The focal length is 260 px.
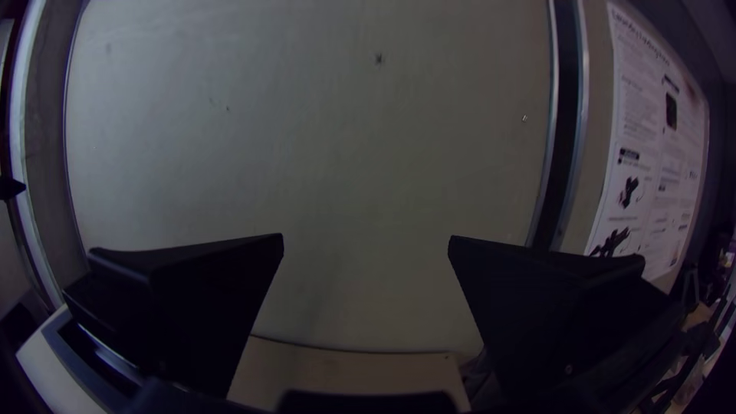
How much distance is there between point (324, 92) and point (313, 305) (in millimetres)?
456

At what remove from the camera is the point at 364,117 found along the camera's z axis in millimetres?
460

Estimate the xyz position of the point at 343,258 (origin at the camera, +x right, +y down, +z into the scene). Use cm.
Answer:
(-4.8, 16.9, 51.3)

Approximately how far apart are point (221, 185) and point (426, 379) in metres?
0.634

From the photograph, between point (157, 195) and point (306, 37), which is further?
point (157, 195)

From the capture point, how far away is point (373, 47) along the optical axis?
1.424ft

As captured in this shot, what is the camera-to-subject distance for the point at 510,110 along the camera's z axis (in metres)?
0.450

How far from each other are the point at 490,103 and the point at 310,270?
0.492 m

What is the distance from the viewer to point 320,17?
42.3 cm

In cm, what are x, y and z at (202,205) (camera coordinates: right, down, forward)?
(-36.4, 6.7, 49.9)

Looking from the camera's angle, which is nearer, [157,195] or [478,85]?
[478,85]

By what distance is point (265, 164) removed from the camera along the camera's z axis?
1.572 feet

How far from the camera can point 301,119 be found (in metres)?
0.462

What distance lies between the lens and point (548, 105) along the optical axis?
44.4 cm

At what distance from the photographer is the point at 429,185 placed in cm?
48.1

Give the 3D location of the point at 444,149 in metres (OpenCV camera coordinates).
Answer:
(0.142, -0.047, 0.467)

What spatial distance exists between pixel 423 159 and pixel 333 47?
26.2 centimetres

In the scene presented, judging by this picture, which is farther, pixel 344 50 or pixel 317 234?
pixel 317 234

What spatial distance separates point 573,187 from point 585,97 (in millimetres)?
205

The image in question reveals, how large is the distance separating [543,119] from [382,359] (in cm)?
66.0

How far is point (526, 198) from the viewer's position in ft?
1.587
